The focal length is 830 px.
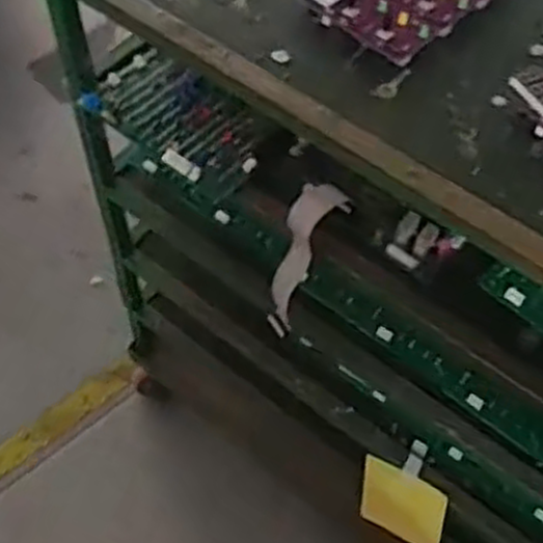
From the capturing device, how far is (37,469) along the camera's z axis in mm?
1262

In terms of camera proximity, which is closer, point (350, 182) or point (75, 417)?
point (350, 182)

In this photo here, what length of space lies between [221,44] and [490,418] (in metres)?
0.403

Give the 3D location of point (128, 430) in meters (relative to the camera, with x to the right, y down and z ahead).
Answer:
(-0.223, 0.247, 1.289)

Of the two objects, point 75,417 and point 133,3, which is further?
point 75,417

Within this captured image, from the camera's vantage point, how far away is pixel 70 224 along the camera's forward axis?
1.826 meters

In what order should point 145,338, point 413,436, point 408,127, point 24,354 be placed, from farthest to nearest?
point 24,354 → point 145,338 → point 413,436 → point 408,127

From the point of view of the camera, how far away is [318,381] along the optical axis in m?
0.921

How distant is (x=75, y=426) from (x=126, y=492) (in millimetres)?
130

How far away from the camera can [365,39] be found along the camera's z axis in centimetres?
61.2

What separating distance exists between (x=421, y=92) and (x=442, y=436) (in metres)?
0.406

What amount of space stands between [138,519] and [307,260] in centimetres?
76.2

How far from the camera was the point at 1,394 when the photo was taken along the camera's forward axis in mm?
1868

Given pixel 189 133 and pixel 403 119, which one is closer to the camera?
pixel 403 119

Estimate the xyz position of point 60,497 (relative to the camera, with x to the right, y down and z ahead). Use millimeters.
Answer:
(-323, 346, 1269)

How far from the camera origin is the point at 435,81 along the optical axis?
60.2 cm

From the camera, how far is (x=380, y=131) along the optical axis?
0.578 meters

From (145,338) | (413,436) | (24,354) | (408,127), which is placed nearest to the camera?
(408,127)

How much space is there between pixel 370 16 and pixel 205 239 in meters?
0.319

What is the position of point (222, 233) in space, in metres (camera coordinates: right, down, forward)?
(-0.050, -0.039, 0.844)

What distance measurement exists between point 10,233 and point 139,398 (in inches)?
29.03

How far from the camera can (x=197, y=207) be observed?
0.847m

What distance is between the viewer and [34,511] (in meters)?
1.258
